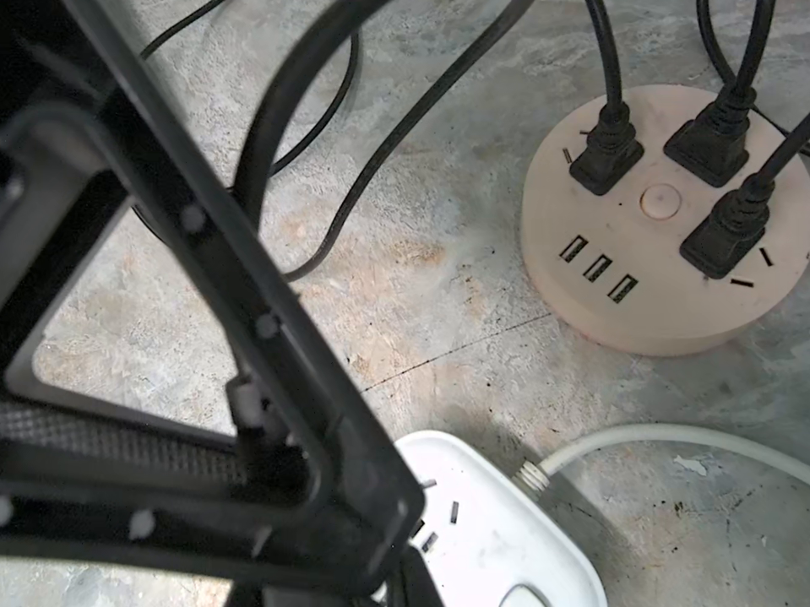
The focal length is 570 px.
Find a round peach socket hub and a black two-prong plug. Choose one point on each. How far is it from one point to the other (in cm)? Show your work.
Round peach socket hub: pixel (615, 280), depth ~ 23.4 cm
Black two-prong plug: pixel (705, 147), depth ~ 22.8 cm
Gap across the image ~ 6.0 cm
Depth gap = 23.4 - 22.8 = 0.6 cm
Total distance = sqrt(gap across the image**2 + depth gap**2) = sqrt(6.0**2 + 0.6**2) = 6.0 cm
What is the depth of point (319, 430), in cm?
7.1
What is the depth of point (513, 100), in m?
0.305
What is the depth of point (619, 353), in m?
0.251
